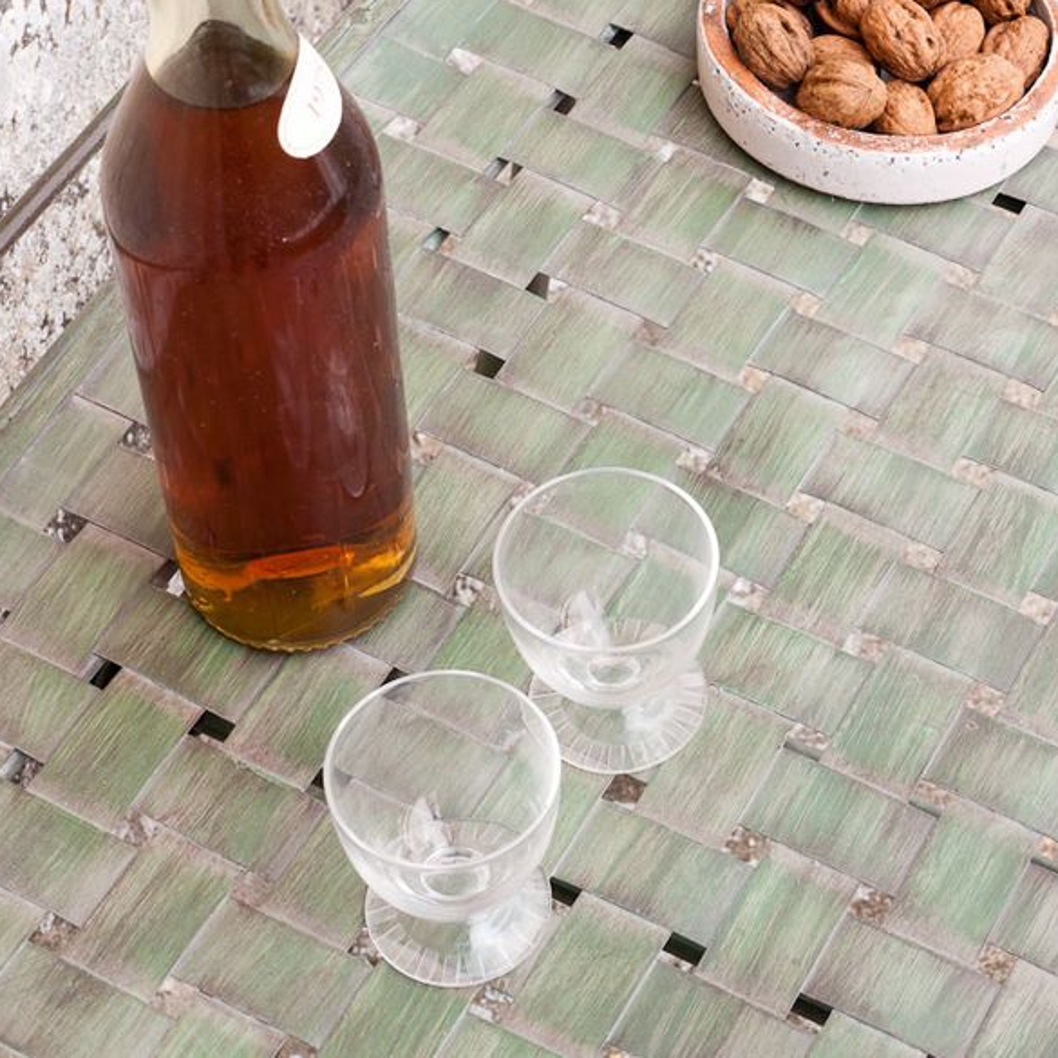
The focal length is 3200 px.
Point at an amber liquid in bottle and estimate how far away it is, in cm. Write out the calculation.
Location: (264, 346)
Opposite edges: (205, 20), (319, 644)
Apparent size = √((319 - 205)² + (644 - 20)²) = 634 px
Physical size ≈ 17.7 cm
Distance = focal length · physical size / apparent size = 3200 · 17.7 / 634 = 89.3 cm
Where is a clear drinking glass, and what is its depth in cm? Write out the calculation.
Location: (449, 820)
Opposite edges: (434, 671), (463, 982)
Apparent size = √((463 - 434)² + (982 - 671)²) = 312 px
Physical size ≈ 9.1 cm
Distance = focal length · physical size / apparent size = 3200 · 9.1 / 312 = 93.3 cm
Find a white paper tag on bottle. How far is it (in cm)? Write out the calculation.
Location: (310, 105)
Opposite edges: (306, 156), (308, 38)
Apparent size = √((308 - 306)² + (156 - 38)²) = 118 px
Physical size ≈ 3.2 cm
Distance = focal length · physical size / apparent size = 3200 · 3.2 / 118 = 86.8 cm
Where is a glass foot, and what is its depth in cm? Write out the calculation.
Location: (462, 939)
Opposite edges: (377, 950), (548, 919)
Apparent size = √((548 - 377)² + (950 - 919)²) = 174 px
Physical size ≈ 5.1 cm
Distance = focal length · physical size / apparent size = 3200 · 5.1 / 174 = 93.8 cm
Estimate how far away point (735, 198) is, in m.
1.119
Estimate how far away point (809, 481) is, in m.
1.042
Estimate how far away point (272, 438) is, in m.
0.909
